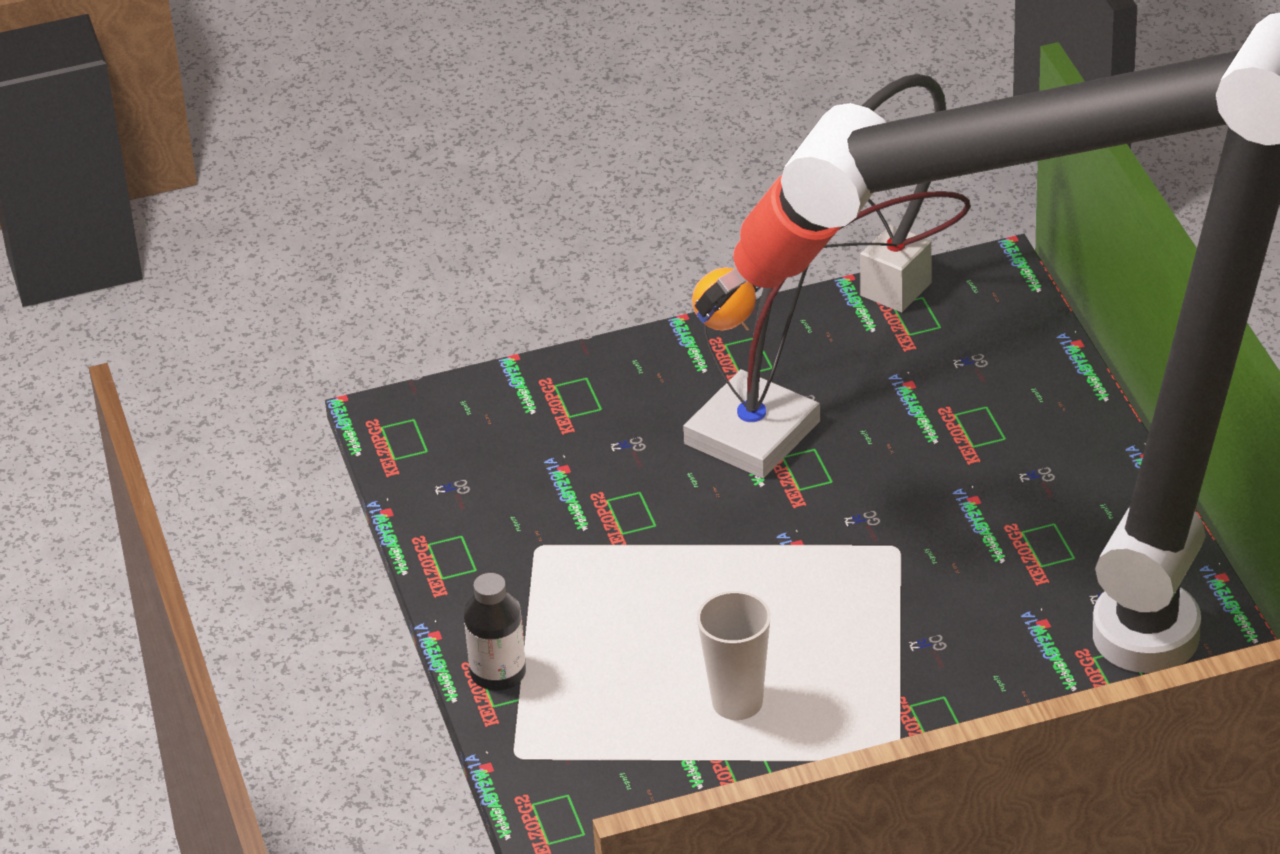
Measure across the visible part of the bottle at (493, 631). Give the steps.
Actual span ≈ 5.3 cm
Edge pixels: (466, 634), (522, 629)
Span in the image = √((522 - 466)² + (634 - 629)²) = 56 px
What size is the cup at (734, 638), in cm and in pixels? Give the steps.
Actual span ≈ 12.4 cm
Edge pixels: (734, 591), (734, 719)
Span in the image = 719 - 591 = 128 px
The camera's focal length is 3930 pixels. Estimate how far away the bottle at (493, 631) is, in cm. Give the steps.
Distance = focal length × actual span / span in the image = 3930 × 5.3 / 56 = 371.9 cm
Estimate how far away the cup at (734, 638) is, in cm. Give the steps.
Distance = focal length × actual span / span in the image = 3930 × 12.4 / 128 = 380.7 cm
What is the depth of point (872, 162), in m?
3.51
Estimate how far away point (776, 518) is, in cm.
396.0
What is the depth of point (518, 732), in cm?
375.3
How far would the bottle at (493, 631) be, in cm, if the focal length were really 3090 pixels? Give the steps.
Distance = focal length × actual span / span in the image = 3090 × 5.3 / 56 = 292.4 cm
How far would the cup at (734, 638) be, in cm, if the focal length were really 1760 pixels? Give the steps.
Distance = focal length × actual span / span in the image = 1760 × 12.4 / 128 = 170.5 cm
